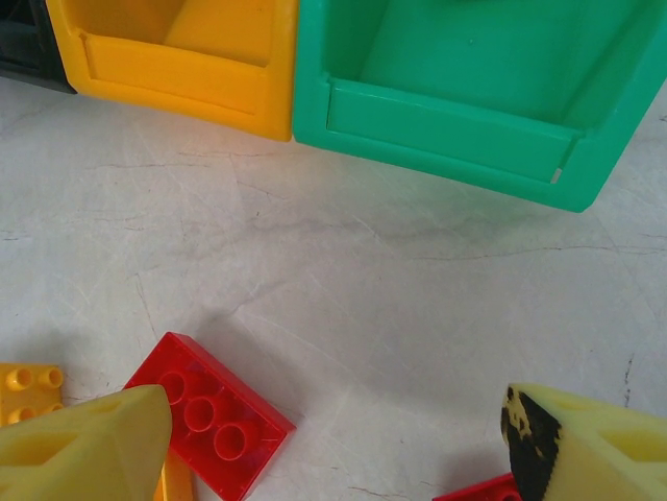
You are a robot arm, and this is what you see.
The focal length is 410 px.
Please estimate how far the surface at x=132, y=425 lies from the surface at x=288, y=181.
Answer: Approx. 15cm
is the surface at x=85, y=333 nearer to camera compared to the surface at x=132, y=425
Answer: No
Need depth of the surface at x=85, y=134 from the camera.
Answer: Approx. 23cm
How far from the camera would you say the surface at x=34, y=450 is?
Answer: Approx. 7cm
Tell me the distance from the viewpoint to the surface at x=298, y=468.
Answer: Approx. 17cm
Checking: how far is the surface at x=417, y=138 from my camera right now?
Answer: Approx. 16cm
